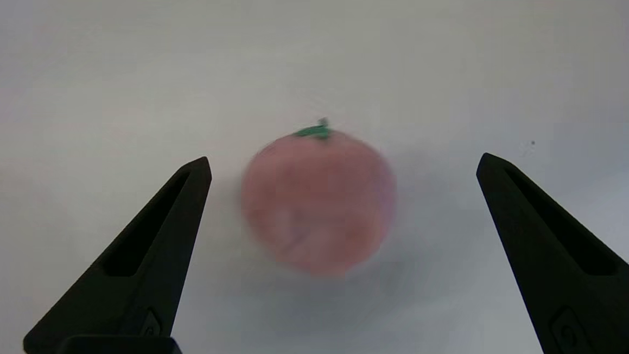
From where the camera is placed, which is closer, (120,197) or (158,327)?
(158,327)

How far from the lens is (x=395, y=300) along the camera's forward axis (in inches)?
6.85

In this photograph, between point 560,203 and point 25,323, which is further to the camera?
point 560,203

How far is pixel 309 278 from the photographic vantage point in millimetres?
166

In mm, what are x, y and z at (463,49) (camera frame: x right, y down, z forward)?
(76, -66, 181)

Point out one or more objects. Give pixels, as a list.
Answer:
- peach (318, 201)

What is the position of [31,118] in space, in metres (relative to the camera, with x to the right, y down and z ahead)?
(-0.119, -0.024, 0.145)

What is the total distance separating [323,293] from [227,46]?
0.123 metres

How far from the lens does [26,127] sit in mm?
144

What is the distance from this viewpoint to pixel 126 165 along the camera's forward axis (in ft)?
0.497

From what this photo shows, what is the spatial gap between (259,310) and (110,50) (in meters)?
0.133

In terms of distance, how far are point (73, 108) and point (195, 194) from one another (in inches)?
3.16

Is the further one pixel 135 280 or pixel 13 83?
pixel 13 83

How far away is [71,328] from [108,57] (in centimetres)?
12.4

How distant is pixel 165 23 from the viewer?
154 millimetres

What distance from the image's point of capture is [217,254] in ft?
0.520

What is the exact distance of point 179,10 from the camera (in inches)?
6.13

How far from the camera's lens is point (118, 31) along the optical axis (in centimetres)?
15.1
